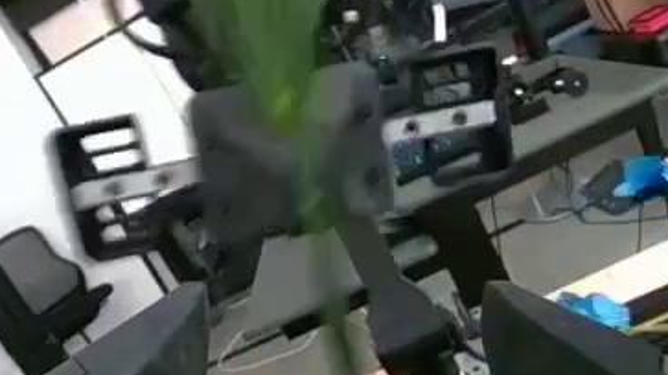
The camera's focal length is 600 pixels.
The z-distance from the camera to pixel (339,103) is 22 centimeters.
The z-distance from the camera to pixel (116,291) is 336 centimeters.
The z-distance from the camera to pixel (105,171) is 24 centimeters.
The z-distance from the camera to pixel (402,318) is 61 centimeters.
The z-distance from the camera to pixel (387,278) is 62 centimeters.
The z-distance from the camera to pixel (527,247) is 262 centimeters.
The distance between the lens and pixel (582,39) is 238 centimeters.
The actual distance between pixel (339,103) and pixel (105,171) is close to 10 centimeters.
